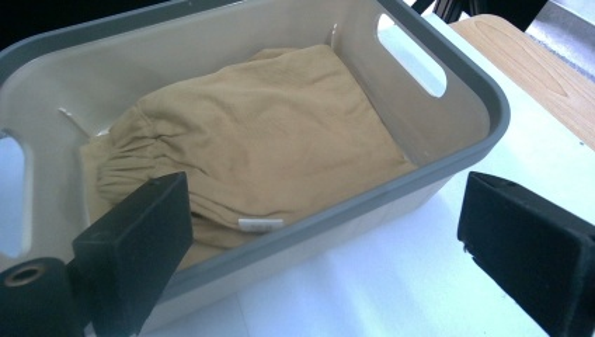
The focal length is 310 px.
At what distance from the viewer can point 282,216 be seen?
0.628 ft

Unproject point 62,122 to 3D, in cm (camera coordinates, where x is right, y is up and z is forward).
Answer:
(-17.6, 3.4, 22.8)

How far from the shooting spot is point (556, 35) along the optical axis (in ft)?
4.28

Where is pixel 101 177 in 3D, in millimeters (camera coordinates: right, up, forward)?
(-120, -6, 187)

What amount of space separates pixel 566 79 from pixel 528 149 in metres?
0.14

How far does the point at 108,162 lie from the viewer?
0.648 ft

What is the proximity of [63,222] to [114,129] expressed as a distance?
0.07 m

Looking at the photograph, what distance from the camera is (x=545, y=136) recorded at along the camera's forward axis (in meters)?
0.25

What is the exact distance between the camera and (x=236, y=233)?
0.19 meters

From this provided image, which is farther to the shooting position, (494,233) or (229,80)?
(229,80)

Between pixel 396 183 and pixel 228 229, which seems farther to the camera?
pixel 228 229

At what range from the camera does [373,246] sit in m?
0.21

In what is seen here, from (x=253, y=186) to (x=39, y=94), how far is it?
16.1 centimetres

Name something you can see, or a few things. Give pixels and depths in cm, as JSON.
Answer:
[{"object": "tan folded garment", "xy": [253, 150], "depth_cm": 22.3}]

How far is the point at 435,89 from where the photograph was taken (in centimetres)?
28.2

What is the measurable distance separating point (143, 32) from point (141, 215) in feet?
0.65

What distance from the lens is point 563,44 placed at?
1273 millimetres

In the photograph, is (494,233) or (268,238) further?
(268,238)
